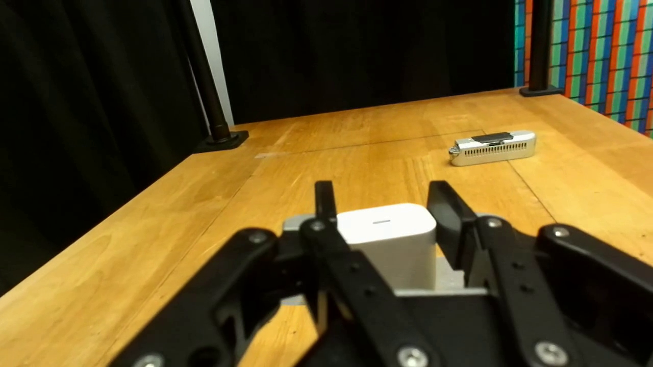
Of the two, the spot at pixel 178,42 and the spot at pixel 61,289, the one nearest the camera is the spot at pixel 61,289.
Of the spot at pixel 549,88 and the spot at pixel 345,193, the more distant from the viewpoint is the spot at pixel 549,88.
In the real scene, the spot at pixel 47,260 and the spot at pixel 279,158 are separated by 0.300 meters, point to point.
